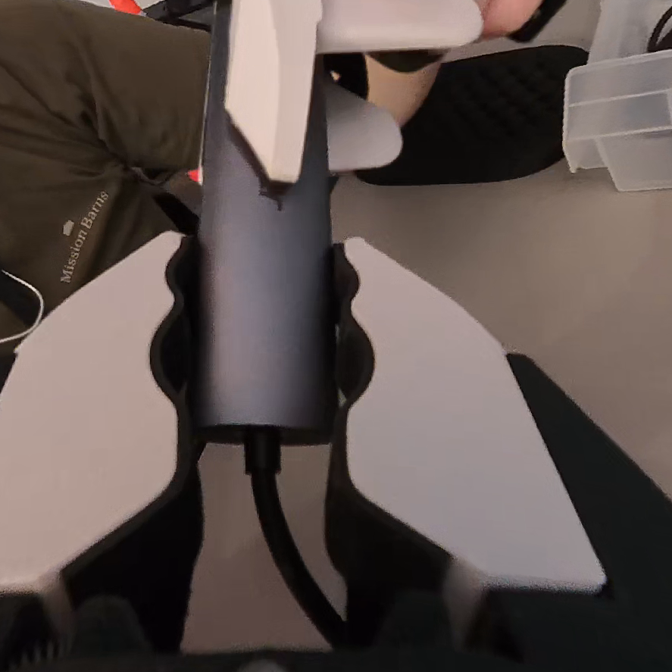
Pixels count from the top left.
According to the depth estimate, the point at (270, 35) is 119 millimeters from the camera.
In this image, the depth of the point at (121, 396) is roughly 84 millimeters.
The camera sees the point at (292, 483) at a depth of 370 millimeters.
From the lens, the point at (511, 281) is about 378 millimeters away.
